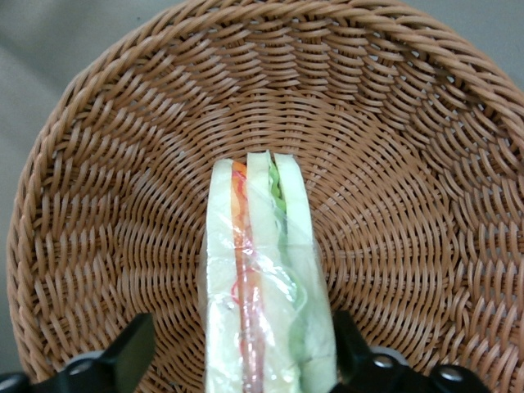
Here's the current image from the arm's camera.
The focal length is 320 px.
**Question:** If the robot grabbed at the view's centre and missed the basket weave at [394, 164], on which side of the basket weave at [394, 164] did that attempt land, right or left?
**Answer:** Left.

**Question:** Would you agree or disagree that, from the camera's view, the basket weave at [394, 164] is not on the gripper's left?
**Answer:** Agree.

